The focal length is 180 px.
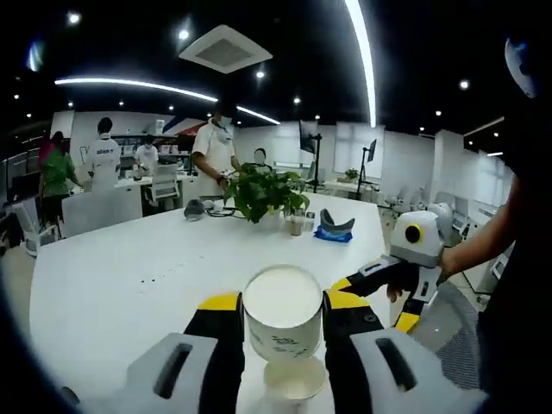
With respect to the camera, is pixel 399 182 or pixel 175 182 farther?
pixel 399 182

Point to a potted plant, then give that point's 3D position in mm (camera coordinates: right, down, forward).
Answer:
(263, 191), at (-69, -60, 748)

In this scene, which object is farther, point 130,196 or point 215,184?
point 130,196

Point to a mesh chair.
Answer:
[457,341]

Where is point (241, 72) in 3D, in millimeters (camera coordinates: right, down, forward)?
(-812, -2789, 2971)

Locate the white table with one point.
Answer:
[129,285]

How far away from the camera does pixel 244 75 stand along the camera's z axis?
312.3 cm

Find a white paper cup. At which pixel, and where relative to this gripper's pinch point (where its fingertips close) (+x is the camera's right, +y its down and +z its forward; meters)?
(282,319), offset (0.004, 0.013, -0.036)

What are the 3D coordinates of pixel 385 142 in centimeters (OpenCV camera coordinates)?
(332.0, -201.9, 484.0)

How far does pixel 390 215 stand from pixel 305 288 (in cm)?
537.7

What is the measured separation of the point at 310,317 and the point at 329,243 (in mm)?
724

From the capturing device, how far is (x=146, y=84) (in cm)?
217.1

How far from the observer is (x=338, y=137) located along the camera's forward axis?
548.8cm

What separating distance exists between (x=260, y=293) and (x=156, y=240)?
2.441ft

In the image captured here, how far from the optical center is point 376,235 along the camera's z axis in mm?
890

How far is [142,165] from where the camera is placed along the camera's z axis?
285.4 centimetres

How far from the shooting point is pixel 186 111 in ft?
15.52

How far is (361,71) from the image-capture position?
2463 millimetres

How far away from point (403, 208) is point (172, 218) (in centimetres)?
432.3

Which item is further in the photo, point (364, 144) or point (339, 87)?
point (364, 144)

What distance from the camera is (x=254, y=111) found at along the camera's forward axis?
522.5 centimetres
